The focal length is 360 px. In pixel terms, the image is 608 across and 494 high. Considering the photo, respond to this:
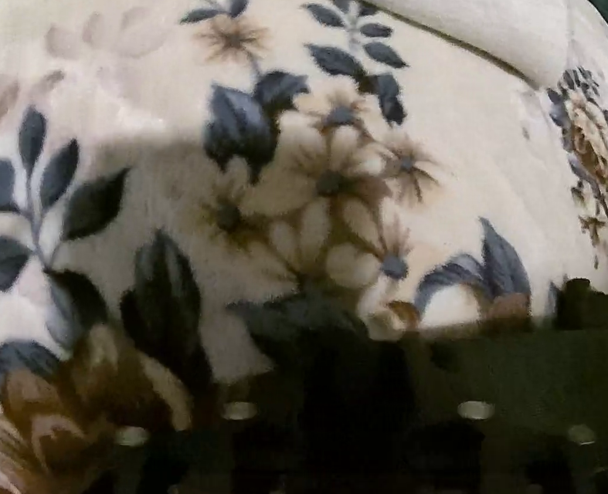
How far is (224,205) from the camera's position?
0.14 metres

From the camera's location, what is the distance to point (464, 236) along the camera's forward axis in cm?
17.4

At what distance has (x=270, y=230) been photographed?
14.0 cm

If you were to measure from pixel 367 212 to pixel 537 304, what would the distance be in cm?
13.3

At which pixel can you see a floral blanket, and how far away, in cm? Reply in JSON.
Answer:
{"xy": [127, 97], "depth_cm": 12.7}

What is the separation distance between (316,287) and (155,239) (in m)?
0.07

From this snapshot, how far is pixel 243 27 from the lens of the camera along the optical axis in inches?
5.91

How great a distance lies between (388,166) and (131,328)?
0.13 m

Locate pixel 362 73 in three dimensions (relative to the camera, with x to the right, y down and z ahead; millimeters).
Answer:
(28, -89, 168)

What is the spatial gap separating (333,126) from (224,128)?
5.0cm

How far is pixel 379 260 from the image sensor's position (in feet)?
0.51

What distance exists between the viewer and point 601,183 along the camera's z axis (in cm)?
24.8

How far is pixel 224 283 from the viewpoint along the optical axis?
0.13 meters

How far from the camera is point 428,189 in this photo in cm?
17.1

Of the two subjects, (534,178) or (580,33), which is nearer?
(534,178)

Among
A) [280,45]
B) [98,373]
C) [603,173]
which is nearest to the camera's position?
[98,373]

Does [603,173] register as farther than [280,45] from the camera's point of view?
Yes

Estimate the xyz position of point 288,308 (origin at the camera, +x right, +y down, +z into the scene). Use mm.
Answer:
(-6, 24, 138)
